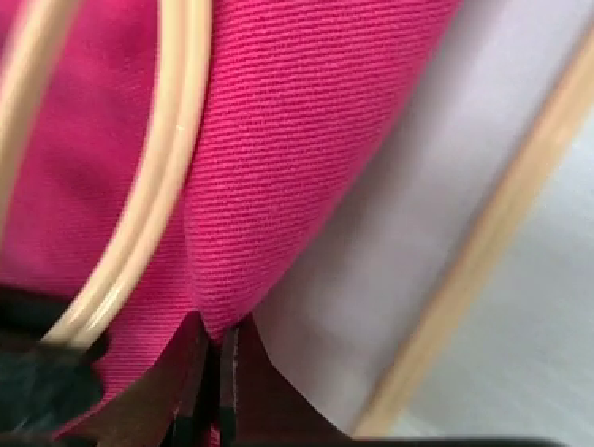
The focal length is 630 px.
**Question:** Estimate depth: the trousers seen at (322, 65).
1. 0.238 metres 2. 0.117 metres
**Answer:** 2

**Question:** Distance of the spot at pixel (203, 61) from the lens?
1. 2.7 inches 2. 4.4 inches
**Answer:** 2

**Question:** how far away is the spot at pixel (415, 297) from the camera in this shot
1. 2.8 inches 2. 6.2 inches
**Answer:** 2

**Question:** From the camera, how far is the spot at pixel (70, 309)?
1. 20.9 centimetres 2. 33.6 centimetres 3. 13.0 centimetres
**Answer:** 3

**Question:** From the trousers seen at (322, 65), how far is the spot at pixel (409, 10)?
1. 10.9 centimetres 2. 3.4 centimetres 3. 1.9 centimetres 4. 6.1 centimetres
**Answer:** 3

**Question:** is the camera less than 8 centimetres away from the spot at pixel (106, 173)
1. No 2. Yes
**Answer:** 1

